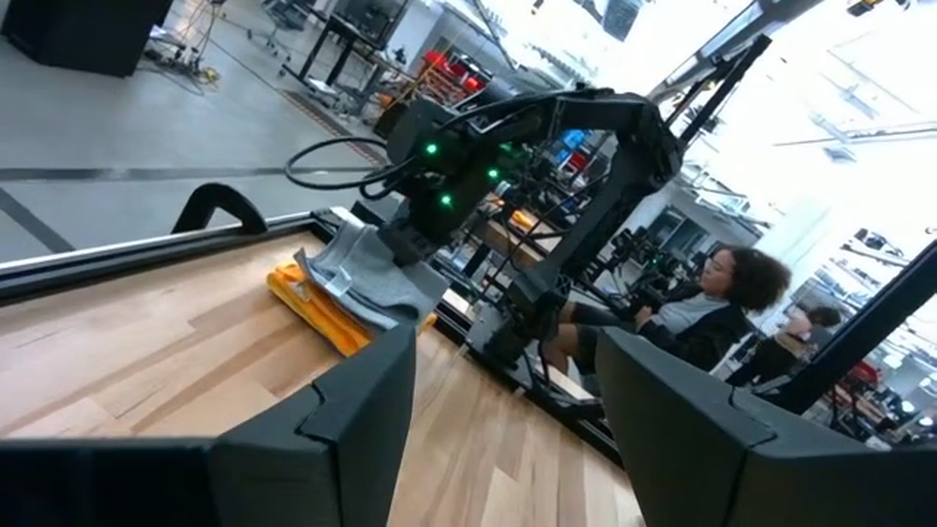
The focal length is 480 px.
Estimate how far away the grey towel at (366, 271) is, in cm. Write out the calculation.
Actual size: about 15.2 cm
Edges: (330, 243), (425, 317)
Size in pixels = sqrt((425 - 330)^2 + (317 - 243)^2) = 120 px
Distance from the camera = focal length * actual size / size in pixels = 480 * 15.2 / 120 = 60.8 cm
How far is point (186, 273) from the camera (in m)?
0.496
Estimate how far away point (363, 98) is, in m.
5.320
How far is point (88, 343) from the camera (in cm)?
36.0
